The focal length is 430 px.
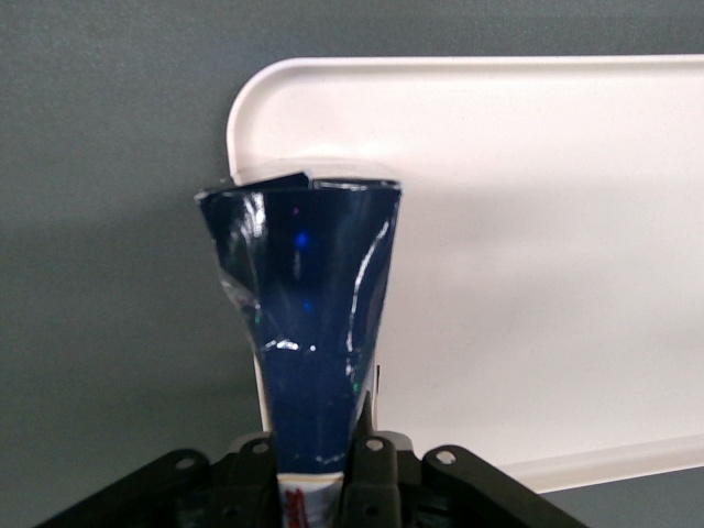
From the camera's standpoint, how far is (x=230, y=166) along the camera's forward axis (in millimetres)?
191

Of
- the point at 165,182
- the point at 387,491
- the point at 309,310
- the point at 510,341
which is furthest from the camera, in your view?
the point at 510,341

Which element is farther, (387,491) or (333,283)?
(333,283)

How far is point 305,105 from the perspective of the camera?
0.191 meters

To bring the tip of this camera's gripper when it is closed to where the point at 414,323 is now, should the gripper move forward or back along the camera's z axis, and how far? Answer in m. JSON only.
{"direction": "forward", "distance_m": 0.073}

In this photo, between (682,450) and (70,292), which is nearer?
(70,292)

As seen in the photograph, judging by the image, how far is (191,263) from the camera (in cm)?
20.8

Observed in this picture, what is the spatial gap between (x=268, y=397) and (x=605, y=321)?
0.225m

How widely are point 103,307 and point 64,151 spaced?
2.94 inches

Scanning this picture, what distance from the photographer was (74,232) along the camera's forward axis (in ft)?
0.644

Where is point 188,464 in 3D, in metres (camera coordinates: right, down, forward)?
(-0.042, 0.050, 0.108)

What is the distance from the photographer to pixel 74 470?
23.7 centimetres

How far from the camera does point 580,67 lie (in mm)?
203

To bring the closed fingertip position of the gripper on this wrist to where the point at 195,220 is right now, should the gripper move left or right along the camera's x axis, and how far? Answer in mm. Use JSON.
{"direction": "left", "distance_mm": 64}

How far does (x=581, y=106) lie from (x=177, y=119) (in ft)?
0.630

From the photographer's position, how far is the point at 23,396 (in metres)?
0.219

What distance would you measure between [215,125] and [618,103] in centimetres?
19.7

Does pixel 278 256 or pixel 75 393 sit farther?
pixel 75 393

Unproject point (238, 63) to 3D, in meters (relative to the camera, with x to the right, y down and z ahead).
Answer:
(-0.050, -0.089, 0.183)

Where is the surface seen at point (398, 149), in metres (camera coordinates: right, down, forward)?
(0.021, -0.058, 0.204)

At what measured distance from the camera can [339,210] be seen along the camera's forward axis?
0.122 metres

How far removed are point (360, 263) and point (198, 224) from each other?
112 millimetres

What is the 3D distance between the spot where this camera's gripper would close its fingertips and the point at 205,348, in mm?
91

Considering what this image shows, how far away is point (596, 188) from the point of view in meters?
0.226

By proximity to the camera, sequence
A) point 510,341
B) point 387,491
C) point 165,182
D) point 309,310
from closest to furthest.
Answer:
1. point 387,491
2. point 309,310
3. point 165,182
4. point 510,341

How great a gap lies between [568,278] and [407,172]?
0.375ft

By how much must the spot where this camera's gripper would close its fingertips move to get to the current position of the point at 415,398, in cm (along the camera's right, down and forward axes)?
(4.8, 2.4, 9.0)
